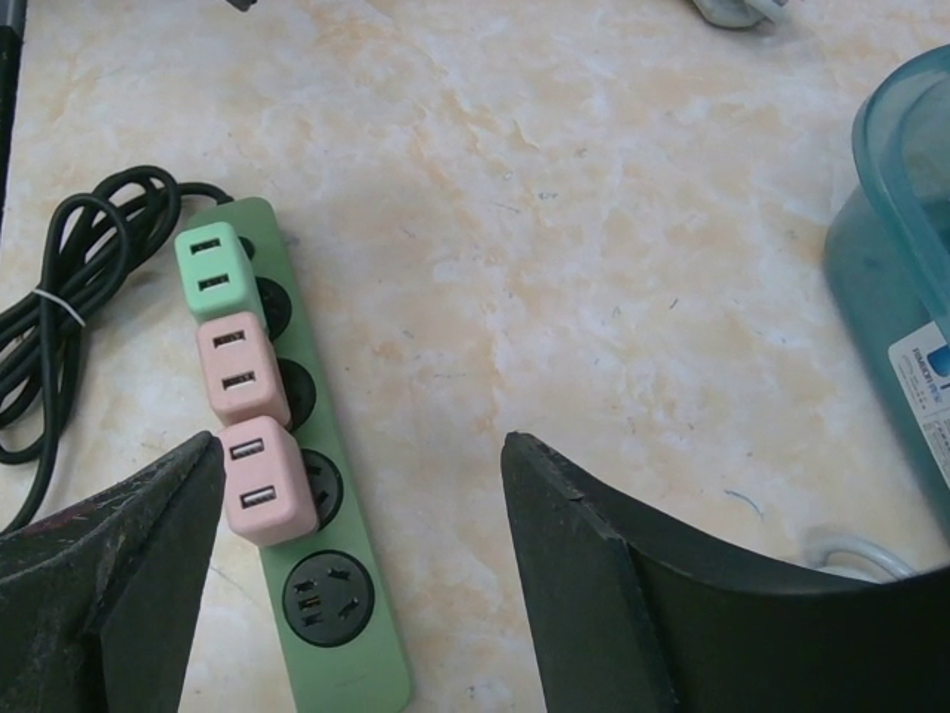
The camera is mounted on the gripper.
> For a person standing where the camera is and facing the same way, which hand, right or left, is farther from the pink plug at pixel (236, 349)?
right
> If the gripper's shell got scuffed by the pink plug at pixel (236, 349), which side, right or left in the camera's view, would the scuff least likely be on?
right
